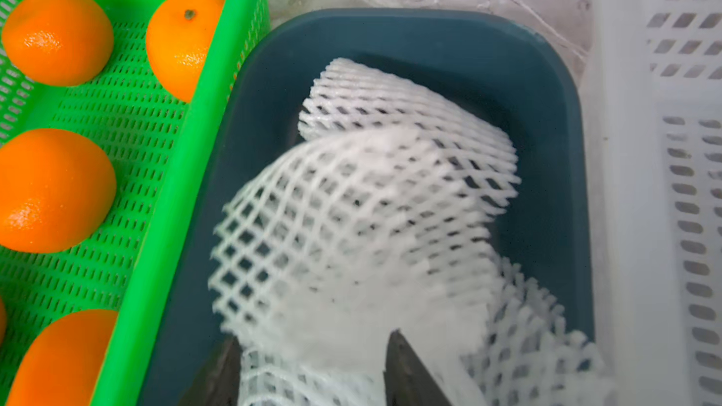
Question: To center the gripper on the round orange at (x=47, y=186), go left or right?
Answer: Left.

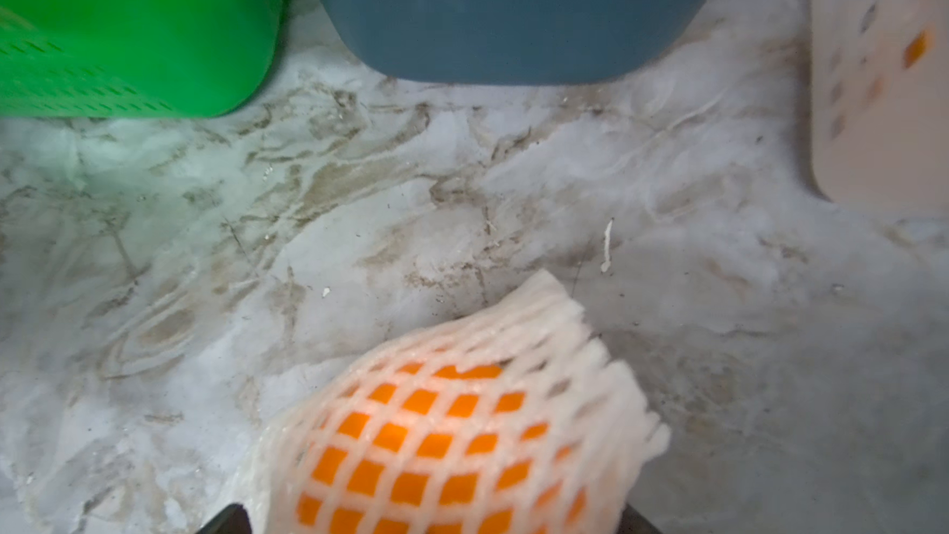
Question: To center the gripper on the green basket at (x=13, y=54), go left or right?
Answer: Left.

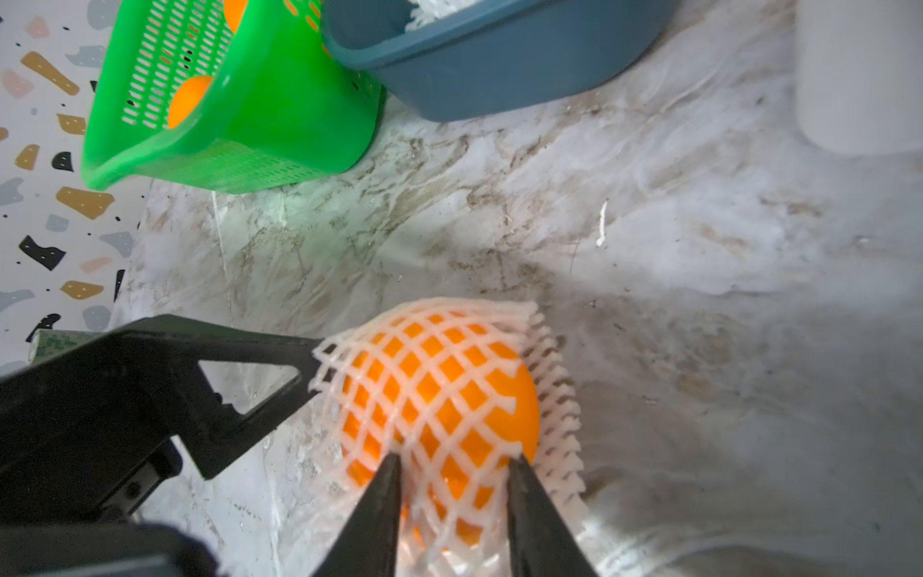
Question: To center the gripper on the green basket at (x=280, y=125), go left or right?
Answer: Left.

